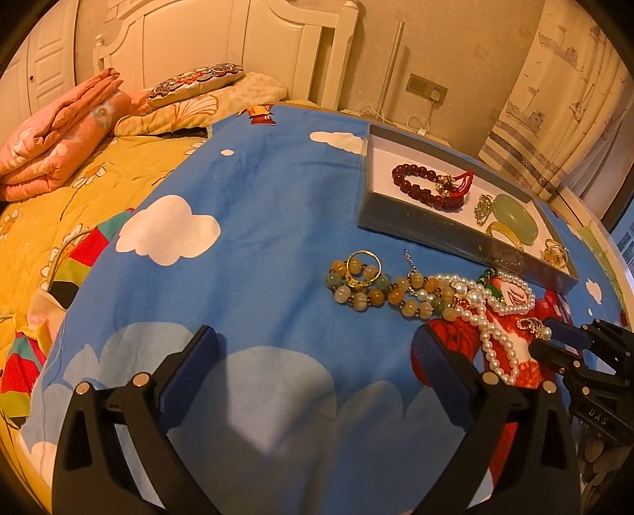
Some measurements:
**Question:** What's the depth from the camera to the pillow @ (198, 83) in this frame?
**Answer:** 22.0 in.

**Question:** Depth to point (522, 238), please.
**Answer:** 8.5 in.

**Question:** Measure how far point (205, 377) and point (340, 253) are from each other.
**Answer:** 4.4 in.

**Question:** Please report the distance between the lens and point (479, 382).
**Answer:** 2.5 in.

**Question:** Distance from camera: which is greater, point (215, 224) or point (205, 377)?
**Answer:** Point (215, 224).

